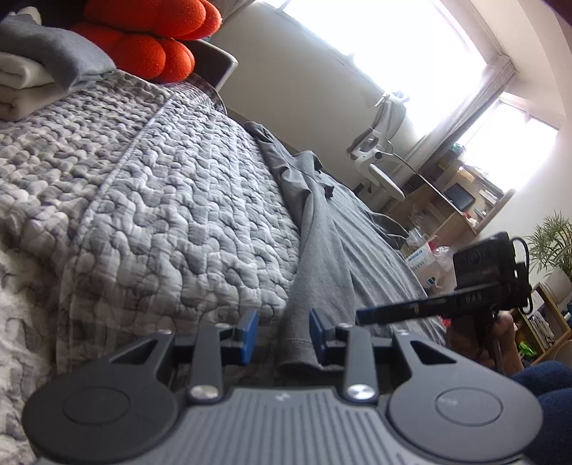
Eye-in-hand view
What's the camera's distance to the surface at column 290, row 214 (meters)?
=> about 0.345 m
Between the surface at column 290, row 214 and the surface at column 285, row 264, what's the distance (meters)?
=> about 0.107 m
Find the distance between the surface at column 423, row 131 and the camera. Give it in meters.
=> about 2.243 m
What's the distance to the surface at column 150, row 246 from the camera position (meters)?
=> about 0.172 m
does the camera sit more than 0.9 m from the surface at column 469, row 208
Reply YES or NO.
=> YES
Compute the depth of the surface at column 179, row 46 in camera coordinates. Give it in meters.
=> about 0.474 m
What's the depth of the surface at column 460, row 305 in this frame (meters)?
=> about 0.202 m
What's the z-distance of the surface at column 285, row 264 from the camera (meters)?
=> about 0.257 m
